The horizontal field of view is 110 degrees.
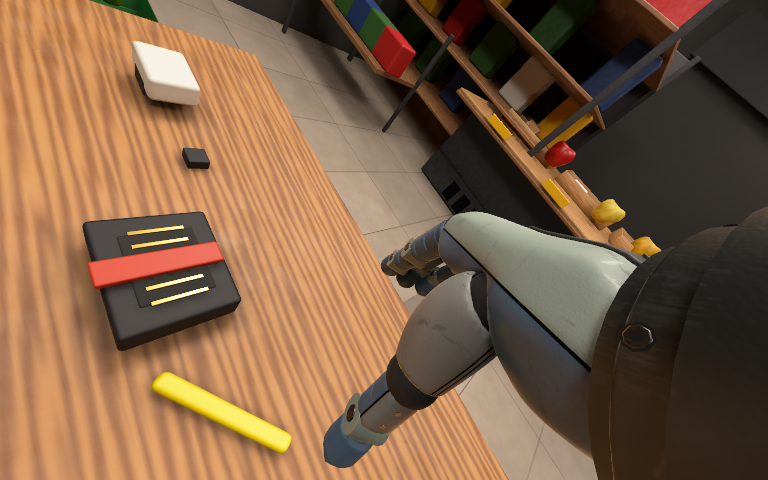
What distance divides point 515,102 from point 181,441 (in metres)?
3.569

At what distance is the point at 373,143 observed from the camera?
282.4 cm

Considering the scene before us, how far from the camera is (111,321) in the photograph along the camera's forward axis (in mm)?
296

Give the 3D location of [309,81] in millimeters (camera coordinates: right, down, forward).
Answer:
(-752, -1599, 2750)

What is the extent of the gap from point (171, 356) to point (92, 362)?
0.069m

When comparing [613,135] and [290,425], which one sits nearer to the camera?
[290,425]

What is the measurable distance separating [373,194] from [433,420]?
1.959m

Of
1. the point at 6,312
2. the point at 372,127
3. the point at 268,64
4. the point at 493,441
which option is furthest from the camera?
the point at 372,127

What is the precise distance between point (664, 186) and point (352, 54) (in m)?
5.036

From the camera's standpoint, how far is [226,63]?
0.727m

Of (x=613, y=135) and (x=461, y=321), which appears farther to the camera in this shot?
(x=613, y=135)

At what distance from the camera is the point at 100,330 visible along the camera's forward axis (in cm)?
31.7

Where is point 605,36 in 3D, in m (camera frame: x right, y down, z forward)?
(2.429, -2.232, 2.990)

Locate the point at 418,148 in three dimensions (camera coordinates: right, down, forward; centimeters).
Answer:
(43.8, -116.2, 346.1)

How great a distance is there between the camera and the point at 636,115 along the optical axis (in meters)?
4.238

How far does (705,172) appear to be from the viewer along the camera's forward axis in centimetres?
389.3

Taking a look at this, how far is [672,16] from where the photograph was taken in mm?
3756

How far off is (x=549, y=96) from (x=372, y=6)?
2753 millimetres

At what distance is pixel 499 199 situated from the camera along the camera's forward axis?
2616mm

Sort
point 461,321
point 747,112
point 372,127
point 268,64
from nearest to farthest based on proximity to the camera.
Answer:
point 461,321
point 268,64
point 372,127
point 747,112

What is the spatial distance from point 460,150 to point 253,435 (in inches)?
112.54

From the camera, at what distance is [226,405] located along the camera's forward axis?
1.091ft

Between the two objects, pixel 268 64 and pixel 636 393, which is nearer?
pixel 636 393
